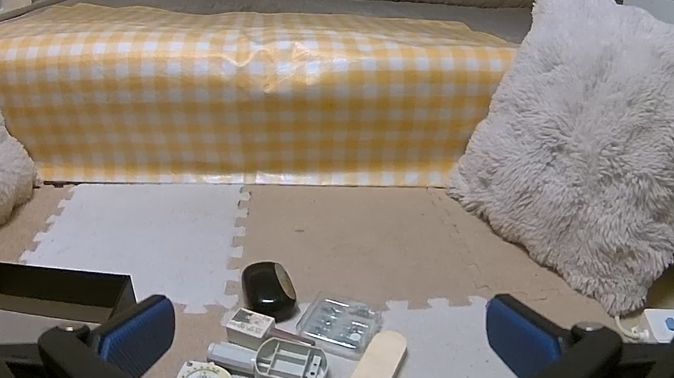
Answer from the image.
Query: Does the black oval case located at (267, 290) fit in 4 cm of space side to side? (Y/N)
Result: N.
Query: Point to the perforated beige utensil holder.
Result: The camera can't see the perforated beige utensil holder from here.
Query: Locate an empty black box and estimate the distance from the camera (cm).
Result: (19, 313), 43.6 cm
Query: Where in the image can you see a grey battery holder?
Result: (292, 368)
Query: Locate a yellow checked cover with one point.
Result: (246, 105)
